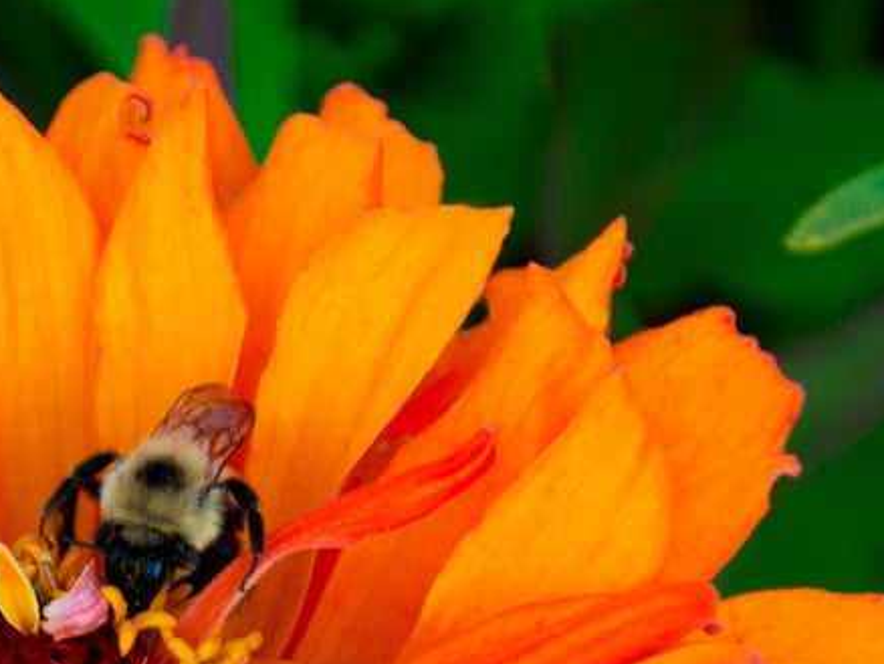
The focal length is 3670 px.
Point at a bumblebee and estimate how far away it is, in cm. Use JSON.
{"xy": [166, 501], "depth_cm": 18.0}
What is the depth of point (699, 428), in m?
0.17
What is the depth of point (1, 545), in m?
0.19
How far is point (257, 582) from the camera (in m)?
0.19
